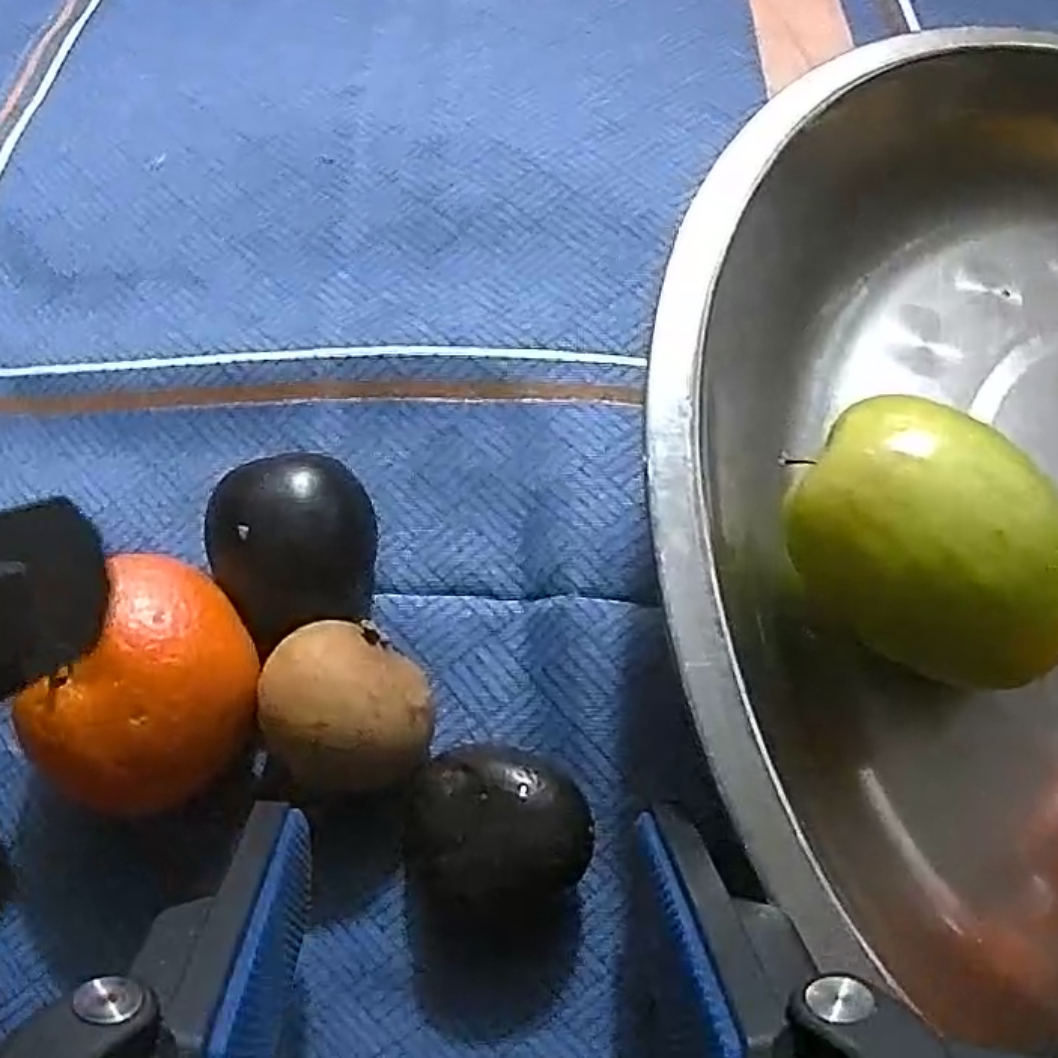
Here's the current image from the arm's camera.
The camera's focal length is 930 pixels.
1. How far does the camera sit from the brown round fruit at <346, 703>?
It's roughly 0.128 m from the lens.
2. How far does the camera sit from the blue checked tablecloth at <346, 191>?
It's roughly 0.183 m from the lens.
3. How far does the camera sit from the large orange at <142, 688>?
It's roughly 0.122 m from the lens.
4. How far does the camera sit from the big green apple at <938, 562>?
It's roughly 0.113 m from the lens.
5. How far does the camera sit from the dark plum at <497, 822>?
It's roughly 0.122 m from the lens.
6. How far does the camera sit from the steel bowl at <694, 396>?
It's roughly 0.126 m from the lens.
